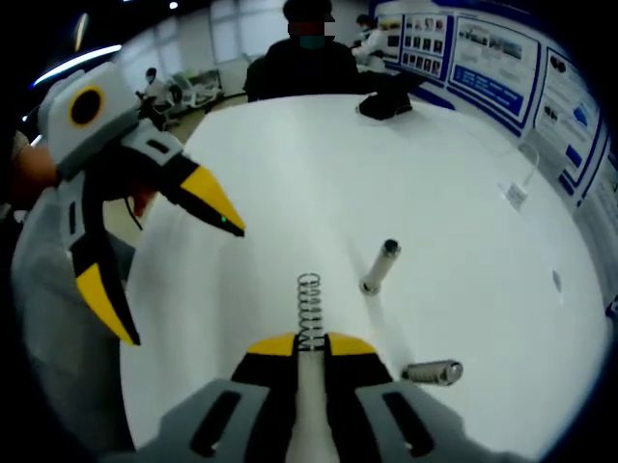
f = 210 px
From the look of it, pixel (432, 91) is 1859 mm from the camera.
The pin at (378, 268) and pixel (363, 97) are 599 mm apart.
The distance from the camera to the pin at (378, 268) is 125 mm.
Measured point to point, pixel (163, 288) and pixel (290, 243) are 134 mm apart.
